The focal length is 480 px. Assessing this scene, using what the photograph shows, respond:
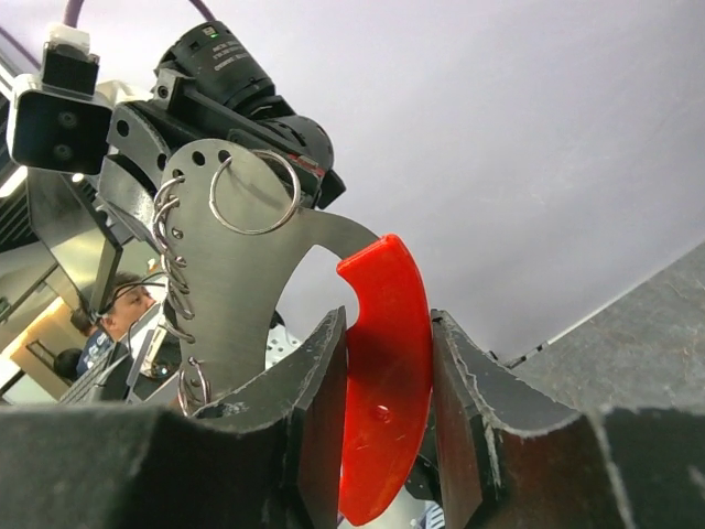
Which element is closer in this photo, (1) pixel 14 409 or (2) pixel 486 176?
(1) pixel 14 409

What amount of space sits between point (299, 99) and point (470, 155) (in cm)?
27.0

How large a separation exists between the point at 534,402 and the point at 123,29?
2.722ft

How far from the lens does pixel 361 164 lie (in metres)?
0.731

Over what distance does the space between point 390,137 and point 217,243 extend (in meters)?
0.560

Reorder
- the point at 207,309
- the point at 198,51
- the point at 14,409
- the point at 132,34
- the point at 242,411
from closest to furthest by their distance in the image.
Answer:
the point at 14,409 < the point at 242,411 < the point at 207,309 < the point at 198,51 < the point at 132,34

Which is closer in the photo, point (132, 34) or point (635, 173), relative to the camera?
point (635, 173)

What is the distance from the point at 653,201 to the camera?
0.663 m

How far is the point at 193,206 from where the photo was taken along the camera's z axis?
197 millimetres

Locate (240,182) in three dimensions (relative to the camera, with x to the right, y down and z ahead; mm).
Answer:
(-44, -33, 196)

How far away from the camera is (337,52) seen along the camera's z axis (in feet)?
2.257

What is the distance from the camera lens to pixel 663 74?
0.612 meters

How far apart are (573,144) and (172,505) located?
2.416 feet

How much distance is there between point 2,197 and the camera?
3.857 metres

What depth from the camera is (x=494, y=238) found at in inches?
28.56

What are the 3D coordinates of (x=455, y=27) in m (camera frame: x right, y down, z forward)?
(0.144, -0.329, 0.648)

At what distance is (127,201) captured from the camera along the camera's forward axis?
0.241 metres
